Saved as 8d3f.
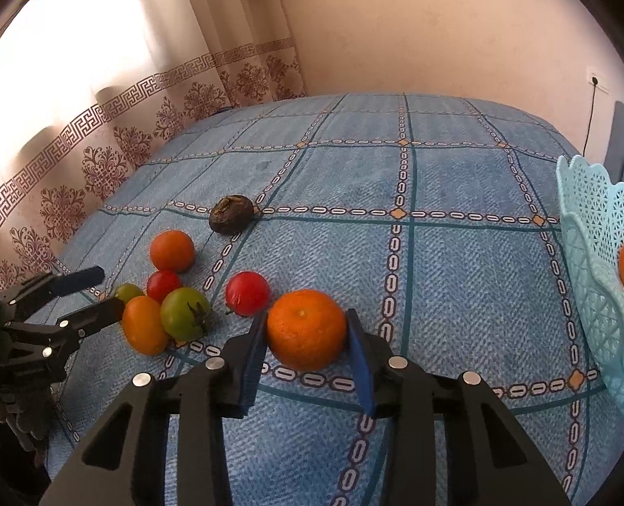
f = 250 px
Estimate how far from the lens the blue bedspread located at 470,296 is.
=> 12.4 centimetres.
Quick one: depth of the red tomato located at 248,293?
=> 14.0 centimetres.
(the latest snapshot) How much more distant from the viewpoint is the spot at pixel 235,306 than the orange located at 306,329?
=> 3.8 centimetres.
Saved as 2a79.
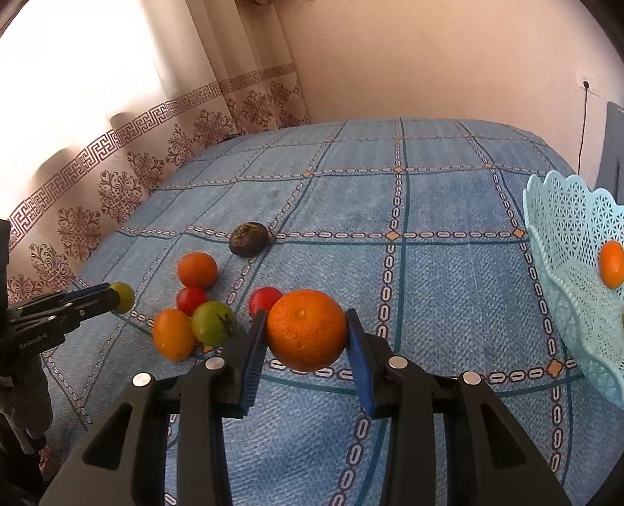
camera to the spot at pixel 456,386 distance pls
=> 6.4 centimetres.
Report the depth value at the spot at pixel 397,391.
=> 6.7 centimetres.
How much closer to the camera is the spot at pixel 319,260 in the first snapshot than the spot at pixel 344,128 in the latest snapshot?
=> 30.9 centimetres.
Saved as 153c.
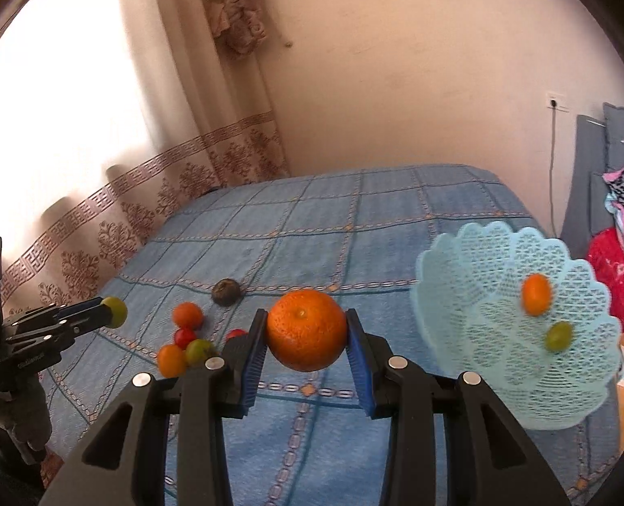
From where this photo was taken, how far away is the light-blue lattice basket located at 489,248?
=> 21.6 centimetres.
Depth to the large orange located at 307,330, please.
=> 10.4 centimetres.
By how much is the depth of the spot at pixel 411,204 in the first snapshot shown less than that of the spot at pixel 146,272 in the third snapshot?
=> 22.2 centimetres.
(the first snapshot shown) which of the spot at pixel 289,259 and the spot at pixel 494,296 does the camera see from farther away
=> The spot at pixel 289,259.
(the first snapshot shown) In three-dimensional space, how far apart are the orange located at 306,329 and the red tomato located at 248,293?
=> 5.2 centimetres.
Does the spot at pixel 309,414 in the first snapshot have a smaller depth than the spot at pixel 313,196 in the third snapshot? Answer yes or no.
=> Yes.
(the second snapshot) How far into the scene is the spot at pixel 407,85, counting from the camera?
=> 86.6 centimetres.
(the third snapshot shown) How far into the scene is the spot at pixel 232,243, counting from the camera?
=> 42.5 centimetres.
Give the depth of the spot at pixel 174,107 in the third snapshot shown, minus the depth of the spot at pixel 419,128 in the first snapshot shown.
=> 31.5 centimetres.
